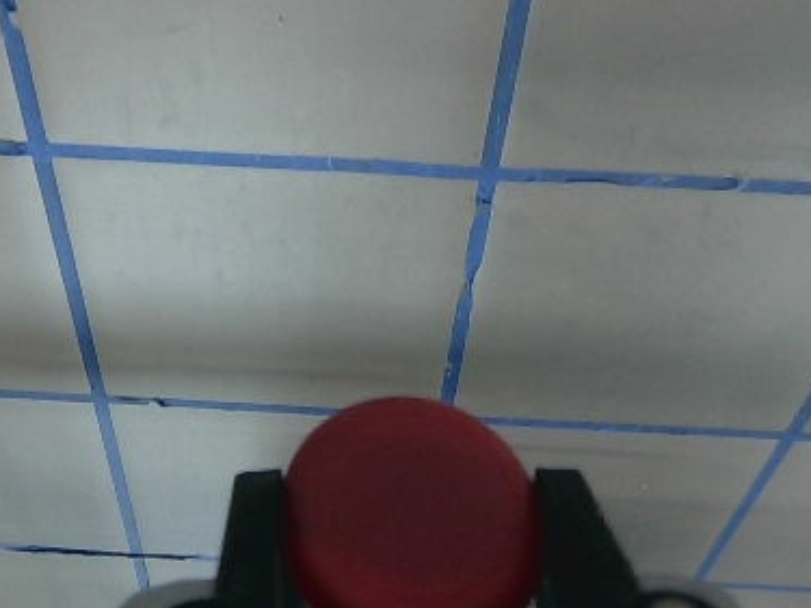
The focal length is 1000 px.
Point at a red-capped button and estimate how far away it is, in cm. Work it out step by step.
Pixel: (411, 500)
Edge pixels: (286, 529), (537, 529)
Span in the image = 537 - 286 = 251 px
Real span ~ 3.5 cm
Depth = focal length * real span / span in the image = 1000 * 3.5 / 251 = 13.9 cm
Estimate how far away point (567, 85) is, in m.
0.487
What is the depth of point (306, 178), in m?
0.541
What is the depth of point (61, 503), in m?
0.806
